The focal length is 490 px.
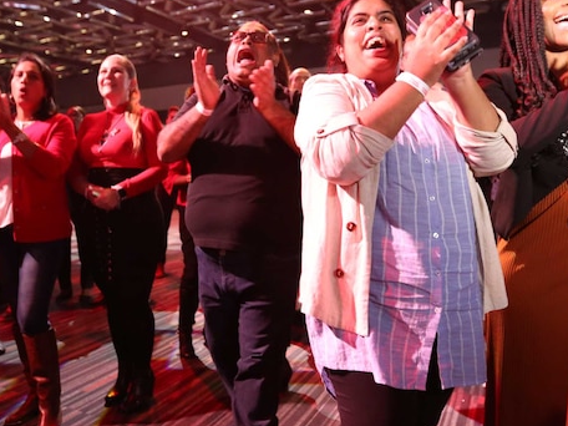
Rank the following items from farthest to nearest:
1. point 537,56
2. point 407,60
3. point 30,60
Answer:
point 30,60
point 537,56
point 407,60

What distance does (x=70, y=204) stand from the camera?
8.53 feet

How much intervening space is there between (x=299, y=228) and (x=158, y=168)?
0.86m

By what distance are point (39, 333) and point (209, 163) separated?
109cm

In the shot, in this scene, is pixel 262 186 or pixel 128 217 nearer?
pixel 262 186

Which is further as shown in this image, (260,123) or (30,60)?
(30,60)

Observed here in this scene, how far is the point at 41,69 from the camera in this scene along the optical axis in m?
2.32

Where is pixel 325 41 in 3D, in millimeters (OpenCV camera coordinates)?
(938, -3857, 10755)

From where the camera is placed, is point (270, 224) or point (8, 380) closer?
point (270, 224)

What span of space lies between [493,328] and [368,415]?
1.75ft

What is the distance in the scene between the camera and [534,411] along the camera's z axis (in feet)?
4.40

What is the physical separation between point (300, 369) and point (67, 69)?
14.0 meters

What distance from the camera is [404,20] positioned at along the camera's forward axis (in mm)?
1244

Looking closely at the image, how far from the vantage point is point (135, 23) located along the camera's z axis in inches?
400

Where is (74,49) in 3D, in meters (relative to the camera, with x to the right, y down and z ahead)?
(-5.42, -4.25, 12.40)

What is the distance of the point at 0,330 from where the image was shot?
3835mm

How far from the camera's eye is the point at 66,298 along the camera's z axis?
4.63 m

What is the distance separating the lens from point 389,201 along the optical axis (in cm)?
106

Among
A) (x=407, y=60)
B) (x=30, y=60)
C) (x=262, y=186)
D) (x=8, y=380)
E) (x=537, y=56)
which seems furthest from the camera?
(x=8, y=380)

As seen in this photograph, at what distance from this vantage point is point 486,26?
9494 mm

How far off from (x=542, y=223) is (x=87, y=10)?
10.0 metres

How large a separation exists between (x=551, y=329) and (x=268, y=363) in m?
0.95

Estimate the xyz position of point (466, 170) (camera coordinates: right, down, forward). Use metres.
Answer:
(0.43, -0.10, 1.15)
